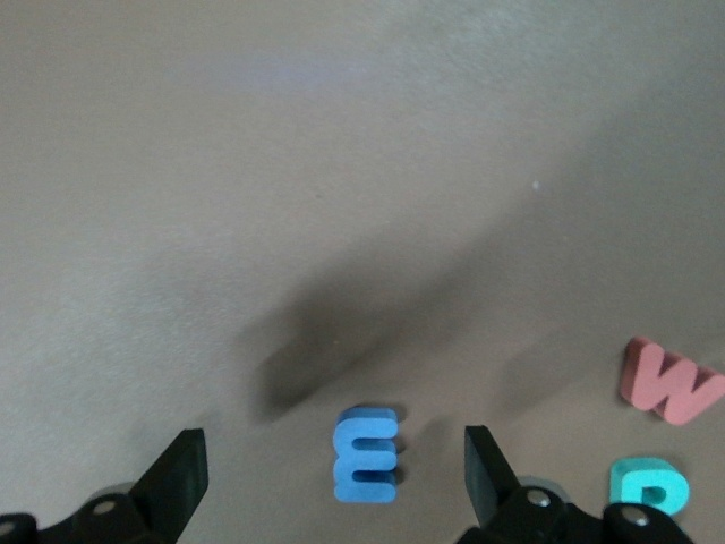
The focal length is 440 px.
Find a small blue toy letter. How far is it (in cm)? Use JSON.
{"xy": [366, 461], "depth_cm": 16.6}
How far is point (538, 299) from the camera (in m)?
0.159
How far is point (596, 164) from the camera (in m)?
0.149
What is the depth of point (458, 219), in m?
0.154
